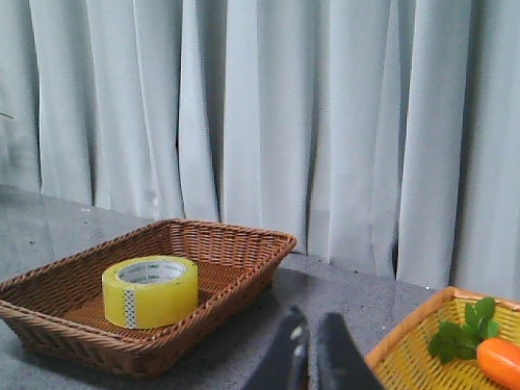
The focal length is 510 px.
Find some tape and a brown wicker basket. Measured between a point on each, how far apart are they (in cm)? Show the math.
Tape: at (151, 290), depth ≈ 57.7 cm
Brown wicker basket: at (51, 305), depth ≈ 62.0 cm
Offset in the image plane ≈ 13.5 cm
Depth offset = 62.0 − 57.7 = 4.3 cm
Total distance = √(offset in the image plane² + depth offset²) = √(13.5² + 4.3²) = 14.2 cm
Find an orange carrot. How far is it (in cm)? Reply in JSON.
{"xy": [504, 362], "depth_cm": 48.5}
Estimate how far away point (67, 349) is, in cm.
52.9
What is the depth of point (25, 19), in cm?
109.4
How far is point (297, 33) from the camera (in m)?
0.77
